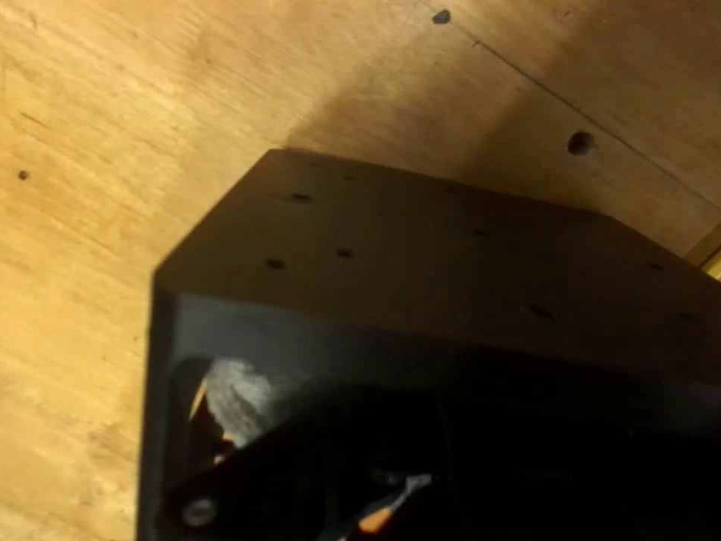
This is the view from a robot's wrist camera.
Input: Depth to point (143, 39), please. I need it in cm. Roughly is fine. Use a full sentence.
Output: Along the camera's viewing axis, point (143, 39) is 21 cm out.
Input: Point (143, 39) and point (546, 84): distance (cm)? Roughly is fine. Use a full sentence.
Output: Measured in 3D, the distance from point (143, 39) to point (546, 84) is 15 cm.
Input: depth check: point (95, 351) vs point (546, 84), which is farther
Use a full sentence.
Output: Out of point (95, 351) and point (546, 84), the one further from the camera is point (95, 351).
